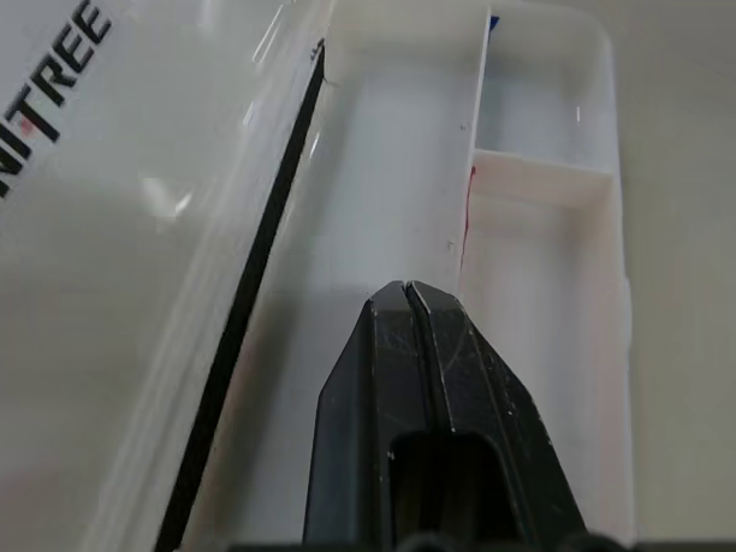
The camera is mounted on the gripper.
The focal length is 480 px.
Prompt: Where in the image do you see any tray, and how far from the camera (in mm)?
Response: 374,214, 130 mm

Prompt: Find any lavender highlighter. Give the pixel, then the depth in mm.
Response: Lavender highlighter not found.

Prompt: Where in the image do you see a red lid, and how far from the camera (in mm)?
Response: No red lid in this image.

Prompt: Depth of the point at 267,439 from the viewer?
Response: Around 102 mm.

Prompt: how far is the point at 506,149 from the point at 440,67 in real life
Response: Around 37 mm.

